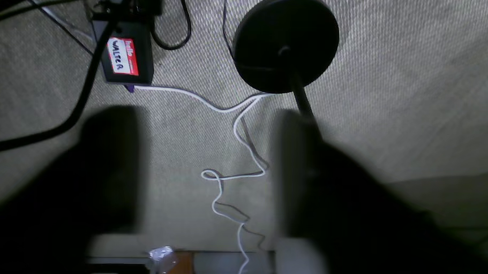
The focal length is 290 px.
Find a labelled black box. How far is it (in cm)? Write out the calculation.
Location: (125, 55)
Edges: (127, 20), (127, 84)
Size in the image = 84 - 20 = 64 px
Physical size ≈ 12.7 cm
Depth = focal length × physical size / size in the image = 290 × 12.7 / 64 = 57.5 cm
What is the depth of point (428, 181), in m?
1.082
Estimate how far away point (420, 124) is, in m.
0.858
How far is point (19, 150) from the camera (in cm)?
92.4
